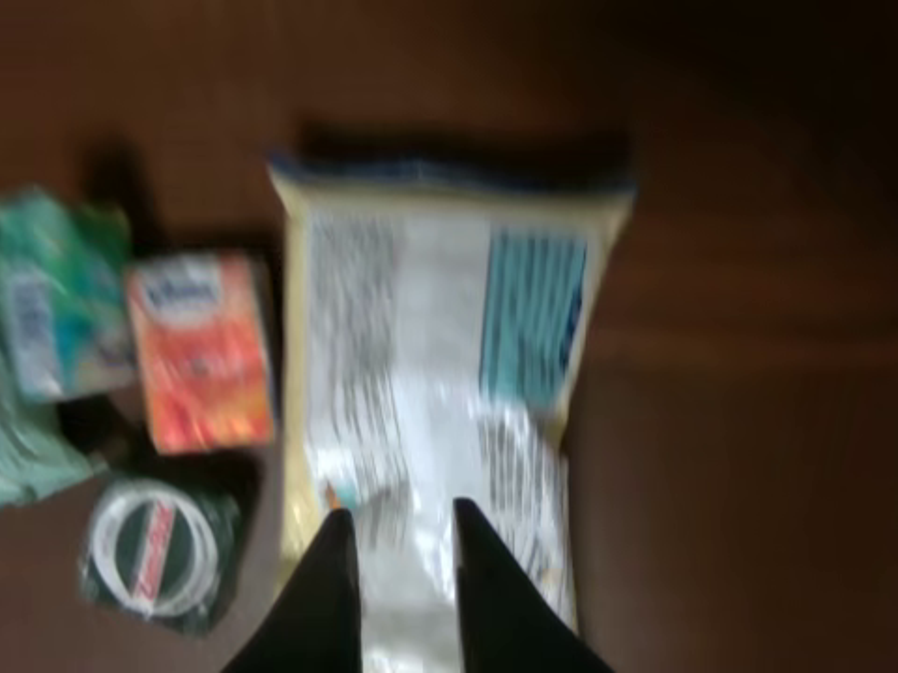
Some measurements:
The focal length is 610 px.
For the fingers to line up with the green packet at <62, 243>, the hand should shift 4.7 inches to the left.
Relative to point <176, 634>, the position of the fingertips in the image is higher.
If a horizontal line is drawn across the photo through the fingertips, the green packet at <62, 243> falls above it.
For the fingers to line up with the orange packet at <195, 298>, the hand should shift 3.0 inches to the left.
